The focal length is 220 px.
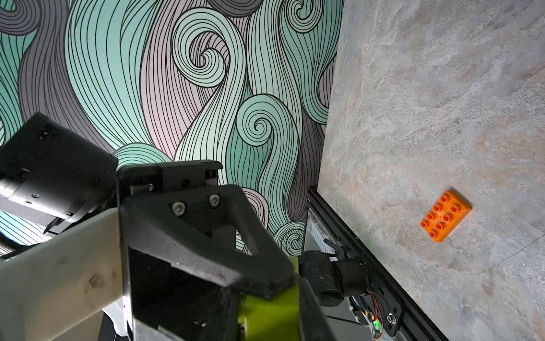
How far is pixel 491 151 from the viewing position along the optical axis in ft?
0.820

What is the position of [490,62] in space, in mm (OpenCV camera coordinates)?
(236, -110, 247)

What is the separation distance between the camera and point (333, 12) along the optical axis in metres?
0.578

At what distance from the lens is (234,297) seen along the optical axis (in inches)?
3.25

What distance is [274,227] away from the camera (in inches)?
29.91

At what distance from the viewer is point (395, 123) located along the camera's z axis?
1.260 ft

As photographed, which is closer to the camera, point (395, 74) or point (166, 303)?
point (166, 303)

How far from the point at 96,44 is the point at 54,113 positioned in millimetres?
187

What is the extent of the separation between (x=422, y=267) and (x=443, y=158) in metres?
0.155

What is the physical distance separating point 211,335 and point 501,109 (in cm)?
32.9

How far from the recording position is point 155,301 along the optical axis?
0.425ft

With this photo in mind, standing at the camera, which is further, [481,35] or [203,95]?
[203,95]

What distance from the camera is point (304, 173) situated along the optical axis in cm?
71.8

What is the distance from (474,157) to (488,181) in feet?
0.094

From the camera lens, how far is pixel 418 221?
346 millimetres

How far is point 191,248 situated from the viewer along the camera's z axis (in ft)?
0.313

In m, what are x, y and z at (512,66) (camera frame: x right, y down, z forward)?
(0.241, -0.098, 0.229)

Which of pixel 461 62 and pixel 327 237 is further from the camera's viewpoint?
pixel 327 237

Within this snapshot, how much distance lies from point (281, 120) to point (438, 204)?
428 mm

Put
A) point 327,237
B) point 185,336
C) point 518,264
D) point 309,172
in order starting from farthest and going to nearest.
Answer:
1. point 309,172
2. point 327,237
3. point 518,264
4. point 185,336

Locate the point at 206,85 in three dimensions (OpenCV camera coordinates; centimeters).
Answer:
(-17.3, -20.7, 55.9)

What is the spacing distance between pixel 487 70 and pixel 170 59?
0.578m

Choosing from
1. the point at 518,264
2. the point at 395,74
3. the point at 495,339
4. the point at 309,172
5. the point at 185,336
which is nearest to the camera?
the point at 185,336
